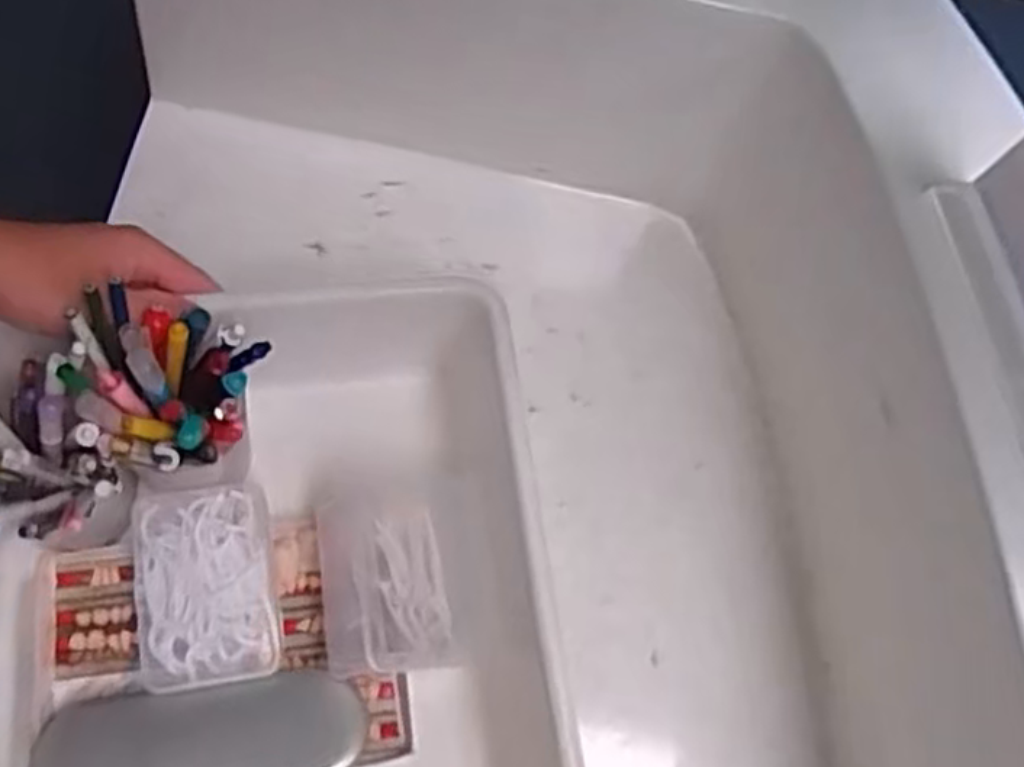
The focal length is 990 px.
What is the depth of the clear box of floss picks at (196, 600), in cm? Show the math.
Edges: (207, 486), (207, 687)
Actual span ≈ 11.4 cm
Span in the image = 687 − 486 = 201 px
Distance from the camera = focal length × actual span / span in the image = 990 × 11.4 / 201 = 56.1 cm
